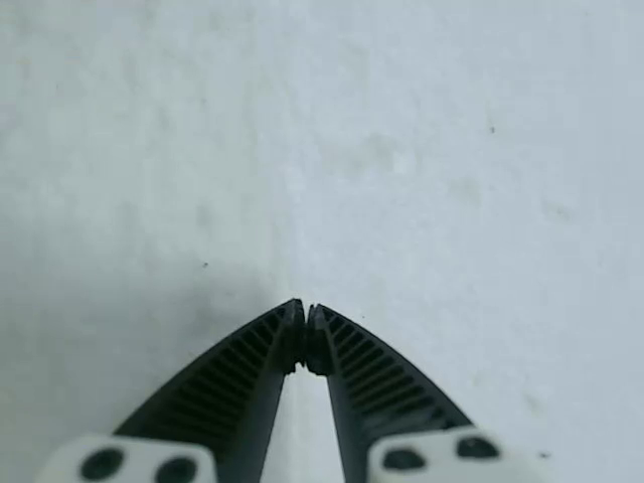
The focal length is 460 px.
**Estimate depth: the point at (304, 411). Give it in mm.**
169 millimetres

**please estimate depth for the point at (433, 91)
Give it in mm.**
191 millimetres

**Please tell me whether the point at (121, 309) or the point at (399, 197) is farther from the camera.**
The point at (399, 197)

**Need depth of the point at (367, 304) from the camera. Give it in mm.**
179 millimetres

**does the point at (255, 302) exceed 200 millimetres in distance from the camera
(yes/no)**
No

**camera to the point at (432, 100) distance pls
Give it in mm.**
190 millimetres

**Tell me the distance between the point at (304, 411) and the point at (433, 91). Give it in mm.**
137 millimetres

